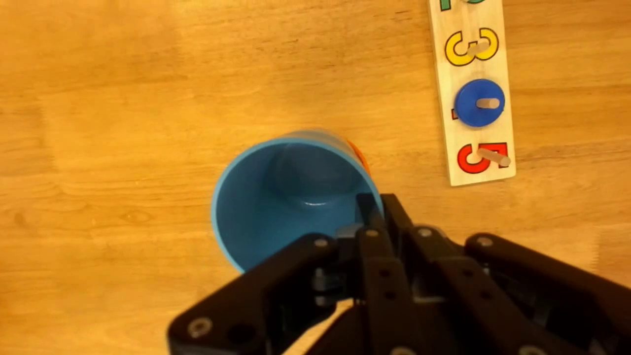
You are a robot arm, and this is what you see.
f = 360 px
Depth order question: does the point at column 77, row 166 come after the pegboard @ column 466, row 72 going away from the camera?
Yes
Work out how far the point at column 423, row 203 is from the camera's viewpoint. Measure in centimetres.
About 33.3 cm from the camera.
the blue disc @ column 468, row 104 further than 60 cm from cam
No
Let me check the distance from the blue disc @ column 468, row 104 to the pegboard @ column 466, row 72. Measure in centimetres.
Around 2.7 cm, point to point.
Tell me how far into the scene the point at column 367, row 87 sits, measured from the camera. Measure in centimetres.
Its depth is about 31.9 cm.
